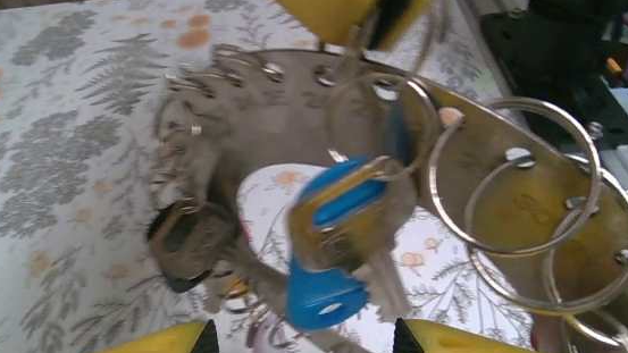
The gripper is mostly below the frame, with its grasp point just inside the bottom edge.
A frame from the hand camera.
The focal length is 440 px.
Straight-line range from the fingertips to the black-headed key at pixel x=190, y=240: 53 millimeters.
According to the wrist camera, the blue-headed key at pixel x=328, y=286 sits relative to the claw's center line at 6 millimeters up.
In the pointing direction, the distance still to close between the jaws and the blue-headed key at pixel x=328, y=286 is 11 millimeters.
